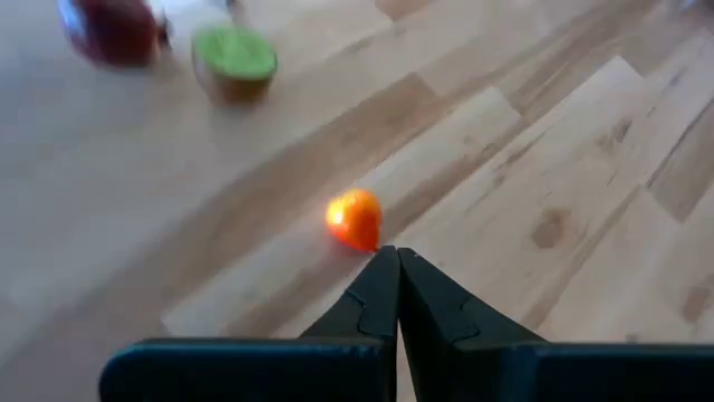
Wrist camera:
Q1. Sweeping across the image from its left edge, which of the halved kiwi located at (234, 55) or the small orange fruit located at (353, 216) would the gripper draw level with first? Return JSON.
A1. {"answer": "the halved kiwi"}

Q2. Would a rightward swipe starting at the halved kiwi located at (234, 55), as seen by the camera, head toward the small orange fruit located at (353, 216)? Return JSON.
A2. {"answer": "yes"}

